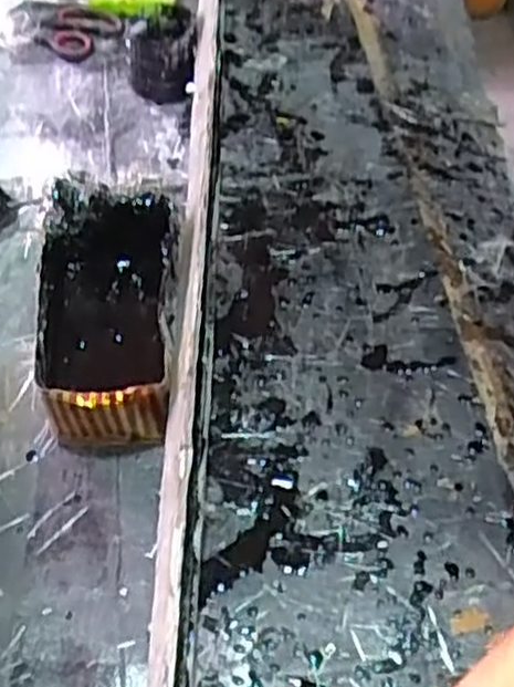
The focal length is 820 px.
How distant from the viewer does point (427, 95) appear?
890 mm

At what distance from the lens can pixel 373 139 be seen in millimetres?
827

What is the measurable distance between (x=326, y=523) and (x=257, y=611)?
0.266 ft

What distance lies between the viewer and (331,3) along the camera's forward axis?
0.96m

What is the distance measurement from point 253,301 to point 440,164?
25.8 centimetres

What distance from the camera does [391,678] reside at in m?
0.55

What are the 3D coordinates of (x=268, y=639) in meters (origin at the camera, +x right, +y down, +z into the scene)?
(0.007, 0.198, 0.559)

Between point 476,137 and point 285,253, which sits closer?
point 285,253

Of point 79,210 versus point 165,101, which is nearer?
point 79,210

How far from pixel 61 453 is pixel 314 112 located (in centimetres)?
44.9

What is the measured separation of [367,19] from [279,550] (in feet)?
2.09

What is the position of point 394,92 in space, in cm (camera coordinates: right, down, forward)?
(14.5, -26.7, 87.8)

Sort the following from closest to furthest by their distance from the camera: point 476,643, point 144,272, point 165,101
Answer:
point 476,643
point 144,272
point 165,101

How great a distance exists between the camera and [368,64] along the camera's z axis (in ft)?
2.92

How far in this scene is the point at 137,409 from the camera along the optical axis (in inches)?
23.15

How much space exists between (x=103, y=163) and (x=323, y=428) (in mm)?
356

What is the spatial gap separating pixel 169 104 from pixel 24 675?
56.6cm

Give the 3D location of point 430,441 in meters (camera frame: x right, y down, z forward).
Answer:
(0.131, 0.075, 0.639)

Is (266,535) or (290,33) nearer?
(266,535)

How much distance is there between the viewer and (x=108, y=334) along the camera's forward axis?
0.67m

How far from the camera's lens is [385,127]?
2.747ft

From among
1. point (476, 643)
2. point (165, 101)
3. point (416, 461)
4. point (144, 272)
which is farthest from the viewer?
point (165, 101)

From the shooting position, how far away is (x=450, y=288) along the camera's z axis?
28.61 inches
